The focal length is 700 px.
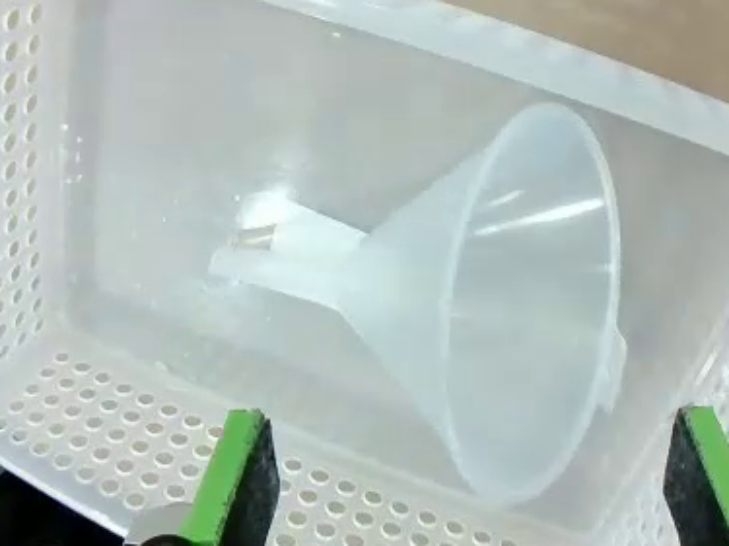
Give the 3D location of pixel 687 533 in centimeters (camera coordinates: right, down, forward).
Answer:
(5.9, 4.9, 11.5)

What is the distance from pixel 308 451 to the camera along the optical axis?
30.0 cm

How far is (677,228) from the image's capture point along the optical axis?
0.667 feet

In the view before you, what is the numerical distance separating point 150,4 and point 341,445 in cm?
19.3

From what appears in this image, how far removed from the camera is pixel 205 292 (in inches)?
11.10

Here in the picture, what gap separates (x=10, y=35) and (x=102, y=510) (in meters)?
0.179

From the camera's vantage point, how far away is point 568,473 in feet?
0.866

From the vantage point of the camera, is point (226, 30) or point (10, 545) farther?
point (10, 545)

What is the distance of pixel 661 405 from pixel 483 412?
0.220 ft

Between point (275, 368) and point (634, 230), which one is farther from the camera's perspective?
point (275, 368)

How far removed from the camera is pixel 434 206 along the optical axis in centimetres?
22.9

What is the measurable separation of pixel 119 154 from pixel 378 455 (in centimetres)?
16.3

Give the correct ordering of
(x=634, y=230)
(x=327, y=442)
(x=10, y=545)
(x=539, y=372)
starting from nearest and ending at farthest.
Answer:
(x=634, y=230), (x=539, y=372), (x=327, y=442), (x=10, y=545)

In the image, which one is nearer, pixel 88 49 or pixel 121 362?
pixel 88 49

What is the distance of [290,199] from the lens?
0.247 meters

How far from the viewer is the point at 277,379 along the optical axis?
0.290 metres

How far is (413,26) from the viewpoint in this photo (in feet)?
0.422

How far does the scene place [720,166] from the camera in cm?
19.0

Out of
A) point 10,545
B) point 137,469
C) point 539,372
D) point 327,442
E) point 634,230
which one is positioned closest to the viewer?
point 634,230

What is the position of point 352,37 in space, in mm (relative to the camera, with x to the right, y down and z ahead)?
(-5, -74, 212)

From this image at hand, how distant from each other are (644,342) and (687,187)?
0.191 feet

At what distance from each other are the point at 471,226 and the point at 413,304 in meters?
0.038

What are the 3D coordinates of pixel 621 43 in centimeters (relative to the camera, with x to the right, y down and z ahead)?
(7.3, -6.6, 18.4)
